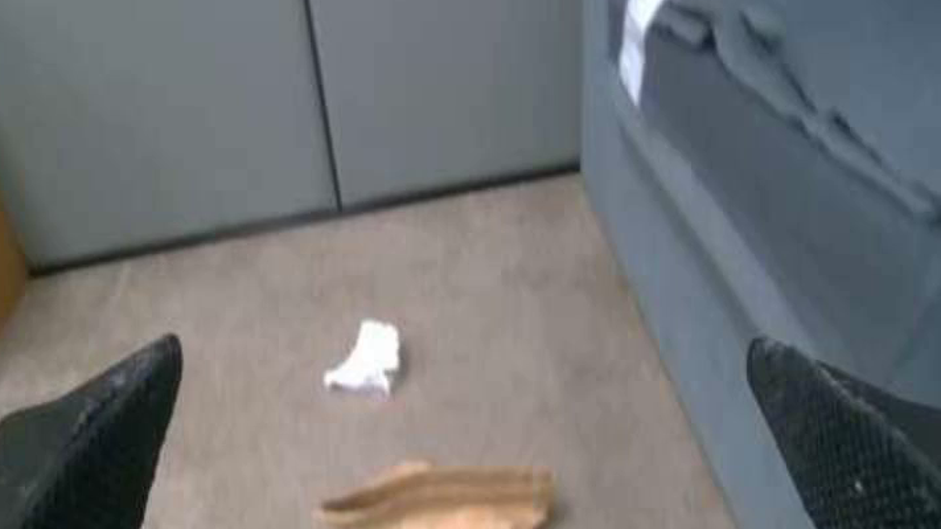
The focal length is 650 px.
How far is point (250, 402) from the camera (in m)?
0.816
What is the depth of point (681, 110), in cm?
56.1
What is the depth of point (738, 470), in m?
0.568
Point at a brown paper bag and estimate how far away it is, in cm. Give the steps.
Location: (439, 521)
Opposite edges: (324, 523), (547, 523)
Apparent span = 547 − 324 = 223 px
Actual span ≈ 21.6 cm
Depth = focal length × actual span ÷ apparent span = 650 × 21.6 ÷ 223 = 63.0 cm
